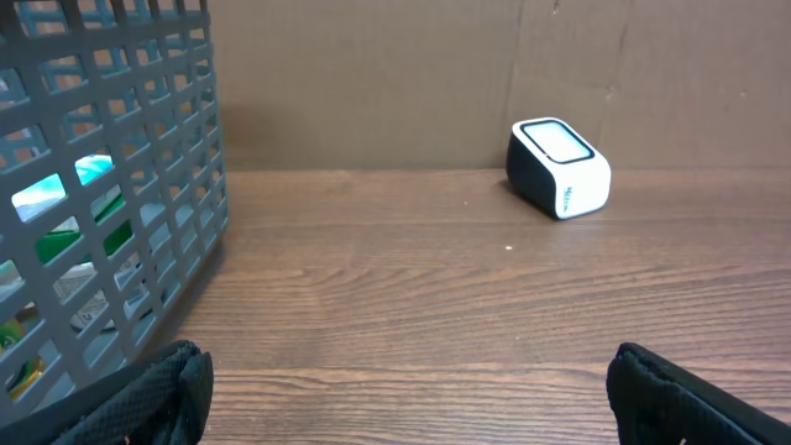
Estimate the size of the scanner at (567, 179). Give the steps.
Actual size ≈ 14.7 cm
Edge pixels: (512, 131), (600, 208)
Size in the image = √((600 - 512)² + (208 - 131)²) = 117 px
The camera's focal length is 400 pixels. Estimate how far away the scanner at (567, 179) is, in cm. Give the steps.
Distance = focal length × actual size / size in the image = 400 × 14.7 / 117 = 50.3 cm
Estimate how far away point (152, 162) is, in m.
0.289
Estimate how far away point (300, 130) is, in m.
0.604
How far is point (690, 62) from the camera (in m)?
0.554
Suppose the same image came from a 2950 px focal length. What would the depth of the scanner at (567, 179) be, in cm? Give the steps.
Distance = focal length × actual size / size in the image = 2950 × 14.7 / 117 = 370.6 cm
